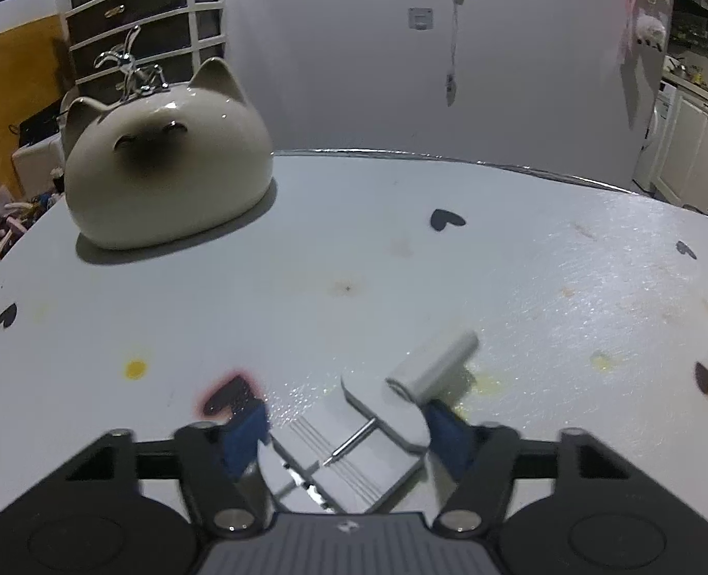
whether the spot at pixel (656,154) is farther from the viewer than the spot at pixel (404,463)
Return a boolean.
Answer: true
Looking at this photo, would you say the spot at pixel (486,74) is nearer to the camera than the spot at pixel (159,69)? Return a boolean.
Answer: false
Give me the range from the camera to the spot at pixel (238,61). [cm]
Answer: 82.5
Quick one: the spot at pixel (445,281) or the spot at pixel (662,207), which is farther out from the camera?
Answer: spot at pixel (662,207)
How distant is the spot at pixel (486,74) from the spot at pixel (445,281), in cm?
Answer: 80.6
